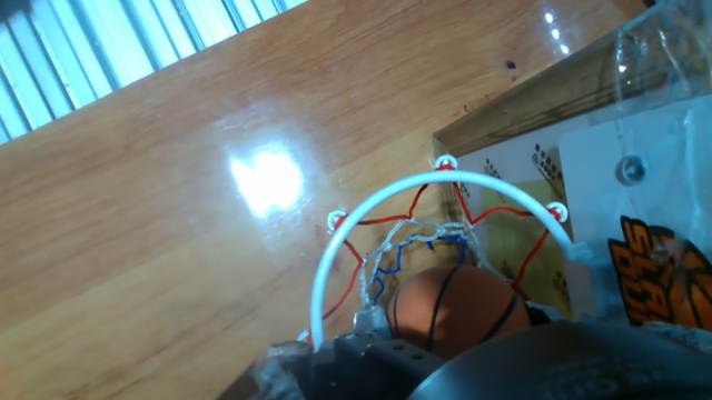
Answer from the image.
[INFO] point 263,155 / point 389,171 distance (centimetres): 12.8
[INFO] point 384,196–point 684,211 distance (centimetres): 12.8
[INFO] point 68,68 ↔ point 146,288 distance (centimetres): 23.0
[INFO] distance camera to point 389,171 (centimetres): 50.8
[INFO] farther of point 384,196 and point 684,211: point 384,196
